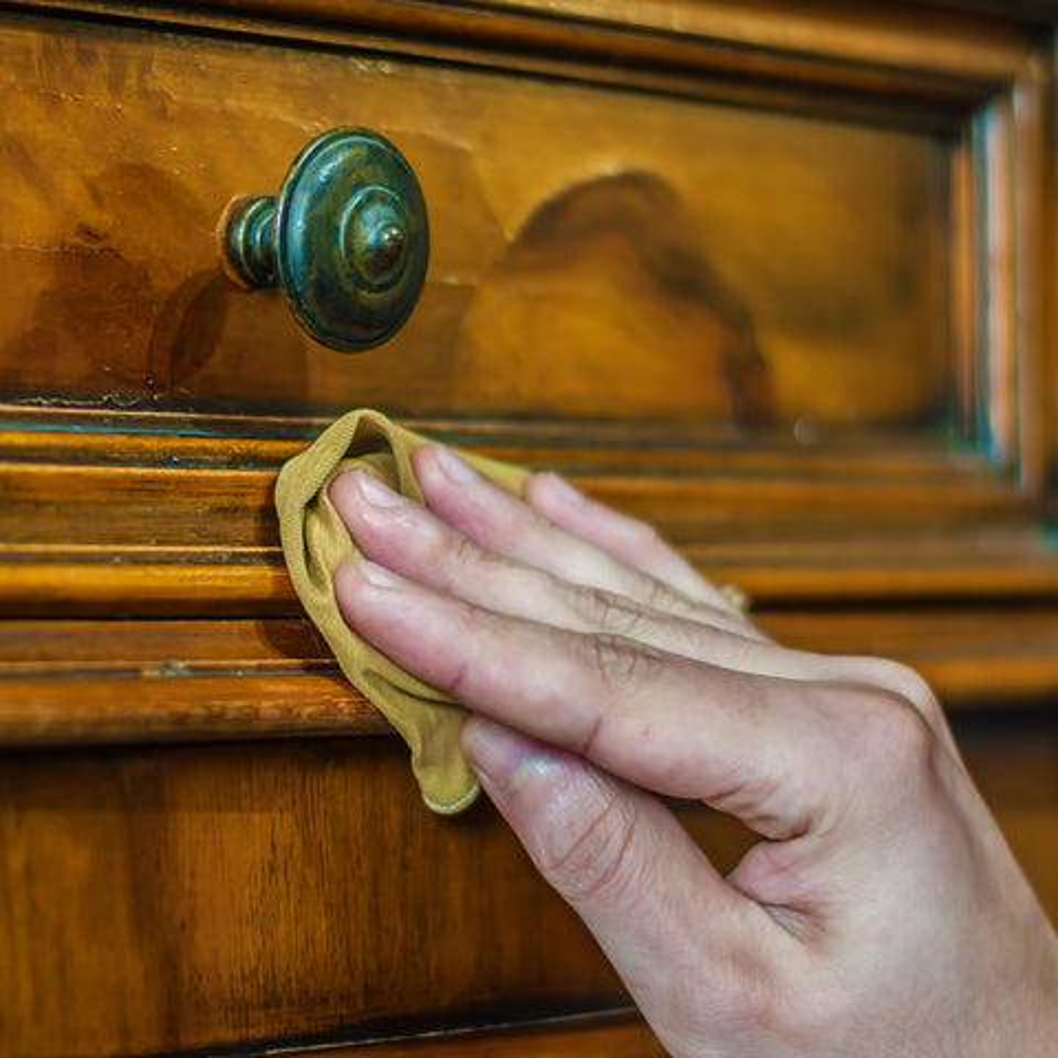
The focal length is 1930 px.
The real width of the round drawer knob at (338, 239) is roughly 4 cm.
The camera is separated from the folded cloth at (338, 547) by 34 cm.
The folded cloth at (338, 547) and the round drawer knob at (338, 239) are 5 cm apart.
